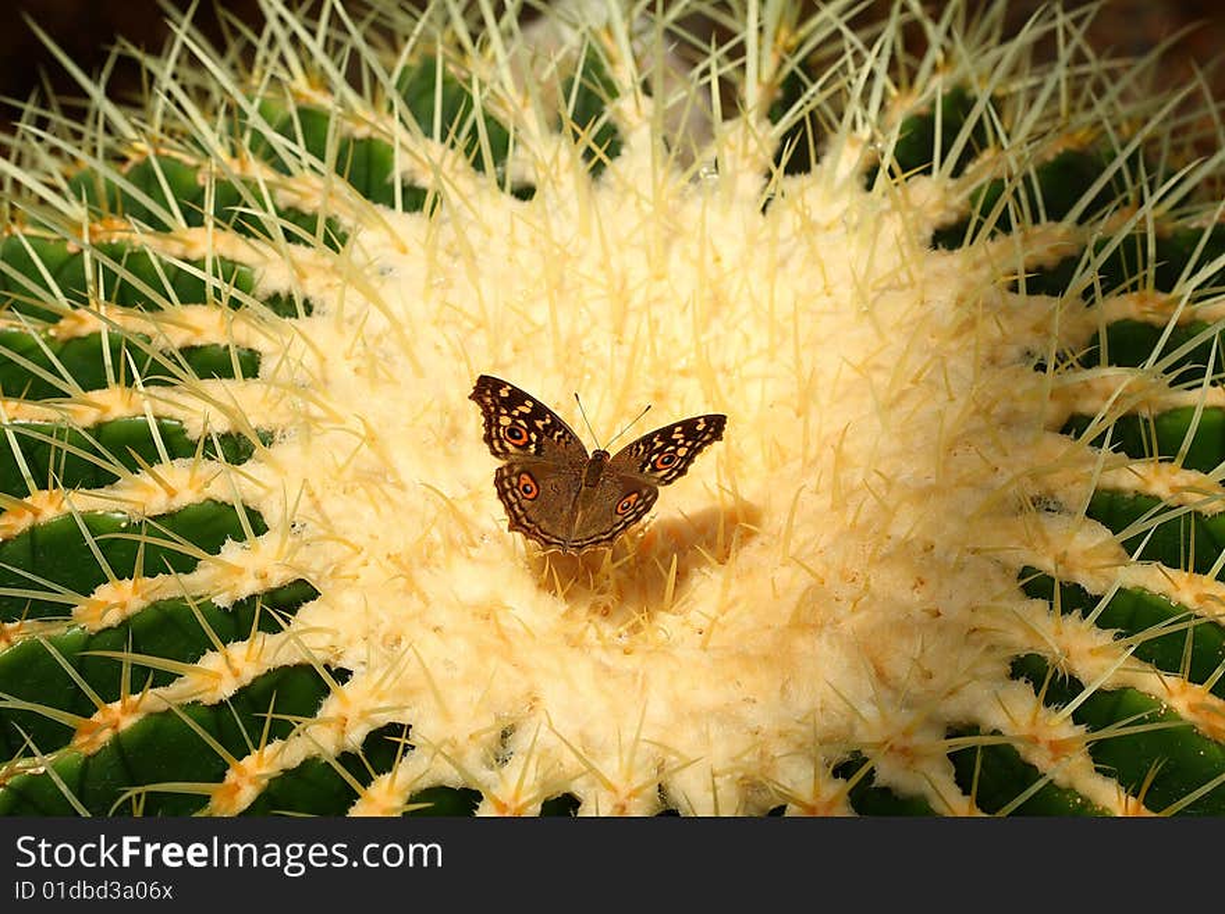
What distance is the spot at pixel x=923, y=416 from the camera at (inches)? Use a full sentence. The estimated depth of the spot at pixel x=923, y=416 from the camera is 18.1 inches.
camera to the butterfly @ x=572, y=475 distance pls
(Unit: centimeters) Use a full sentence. Seen from the camera, the butterfly @ x=572, y=475 lies at a depth of 43.9 centimeters.
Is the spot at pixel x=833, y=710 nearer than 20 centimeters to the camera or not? no
